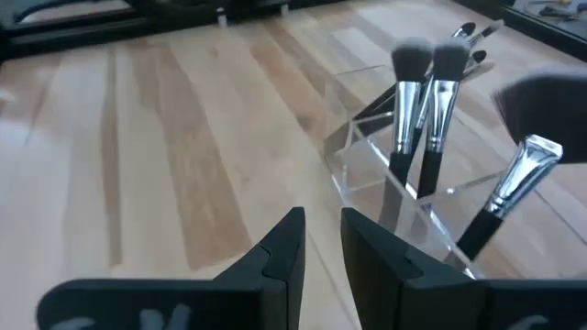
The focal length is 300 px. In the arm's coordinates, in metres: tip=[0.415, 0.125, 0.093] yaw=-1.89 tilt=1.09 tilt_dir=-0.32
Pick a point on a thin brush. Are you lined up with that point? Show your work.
Thin brush: pixel (413, 53)
Where the gripper would land if it went straight down: (310, 306)
Offset right in the image ~ 0.057 m
Offset up in the image ~ 0.102 m
Image right, in the arm's axes = (cos(yaw), sin(yaw)) = (cos(-1.89), sin(-1.89)) = (-0.314, -0.949)
Image up, in the arm's axes = (-sin(yaw), cos(yaw)) = (0.949, -0.314)
Move = offset right * image right + offset up * image up = 0.057 * (-0.314, -0.949) + 0.102 * (0.949, -0.314) = (0.079, -0.086) m
New position = tip + move = (0.415, 0.125) + (0.079, -0.086) = (0.494, 0.039) m
Length of the move = sqrt(0.079**2 + (-0.086)**2) = 0.117 m
Lined up (within 0.02 m)? 0.117 >= 0.02, so no
